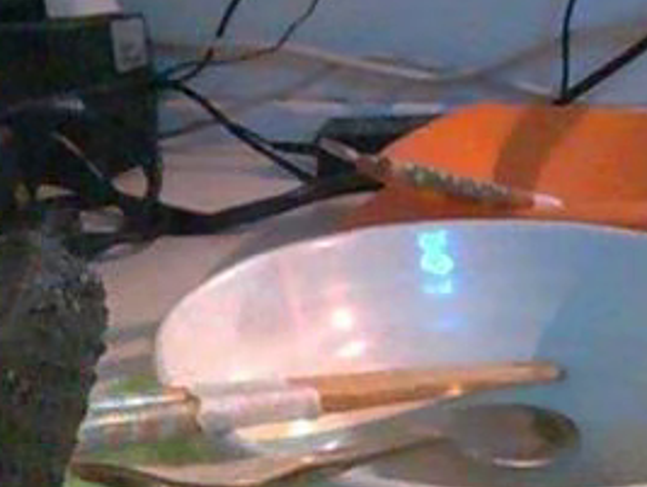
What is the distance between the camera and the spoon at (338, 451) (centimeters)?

It's roughly 19 centimeters from the lens.

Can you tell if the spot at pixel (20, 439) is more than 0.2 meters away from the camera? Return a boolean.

false

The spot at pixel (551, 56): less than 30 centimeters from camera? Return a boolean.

false

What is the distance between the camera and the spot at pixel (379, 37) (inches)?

I'd say 25 inches.

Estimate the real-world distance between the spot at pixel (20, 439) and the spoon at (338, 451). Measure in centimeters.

Somewhere around 12 centimeters.

